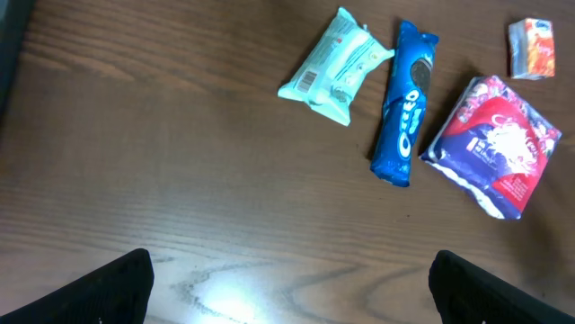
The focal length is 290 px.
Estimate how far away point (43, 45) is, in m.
0.285
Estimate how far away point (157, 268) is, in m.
0.309
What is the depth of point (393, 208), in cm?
36.5
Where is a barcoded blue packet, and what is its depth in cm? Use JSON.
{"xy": [348, 53], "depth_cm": 31.4}
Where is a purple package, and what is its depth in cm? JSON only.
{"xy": [491, 147], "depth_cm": 32.6}
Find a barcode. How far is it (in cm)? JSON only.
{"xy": [304, 85], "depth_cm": 31.0}
